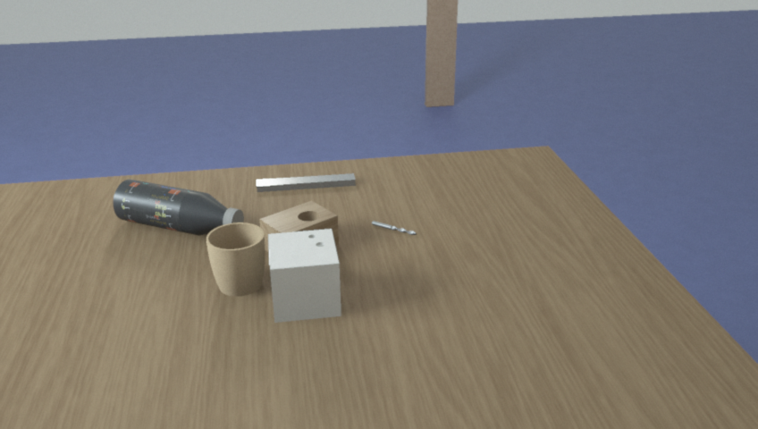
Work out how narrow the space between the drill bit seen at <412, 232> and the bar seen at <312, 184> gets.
Approx. 0.126 m.

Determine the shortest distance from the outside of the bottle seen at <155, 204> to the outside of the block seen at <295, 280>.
Approx. 0.113 m.

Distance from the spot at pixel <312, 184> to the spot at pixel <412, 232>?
Approx. 0.206 m.

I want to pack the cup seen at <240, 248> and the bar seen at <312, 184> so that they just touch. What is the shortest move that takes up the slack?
Approx. 0.224 m.

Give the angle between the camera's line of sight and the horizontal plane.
Approx. 27°.

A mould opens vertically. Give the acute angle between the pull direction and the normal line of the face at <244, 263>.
Approx. 87°.

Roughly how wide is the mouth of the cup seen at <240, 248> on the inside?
Approx. 0.061 m.

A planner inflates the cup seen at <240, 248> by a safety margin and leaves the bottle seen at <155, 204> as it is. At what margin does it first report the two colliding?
Approx. 0.066 m.

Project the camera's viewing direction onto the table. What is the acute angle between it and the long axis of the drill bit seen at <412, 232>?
Approx. 60°.

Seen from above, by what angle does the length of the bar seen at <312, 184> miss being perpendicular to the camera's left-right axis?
Approx. 82°.

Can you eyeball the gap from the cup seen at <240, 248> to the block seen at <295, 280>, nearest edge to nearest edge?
Approx. 0.005 m.

